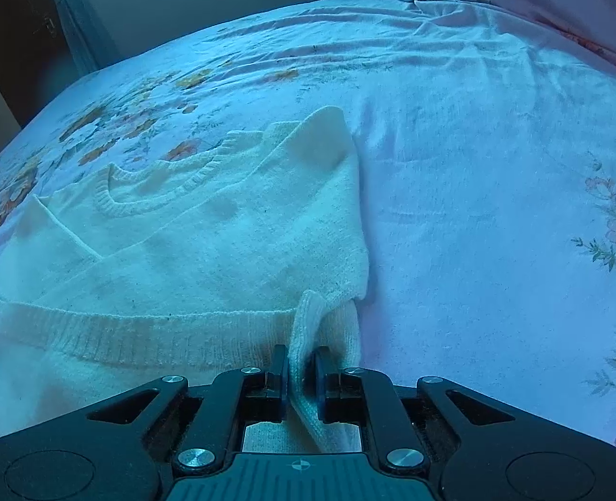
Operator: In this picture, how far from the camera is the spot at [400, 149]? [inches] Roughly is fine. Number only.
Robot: 10
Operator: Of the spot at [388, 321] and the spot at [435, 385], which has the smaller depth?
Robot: spot at [435, 385]
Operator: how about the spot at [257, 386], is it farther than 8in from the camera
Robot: No
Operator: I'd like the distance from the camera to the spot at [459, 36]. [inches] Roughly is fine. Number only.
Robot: 17
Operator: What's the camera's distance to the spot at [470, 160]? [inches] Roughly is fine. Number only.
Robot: 9
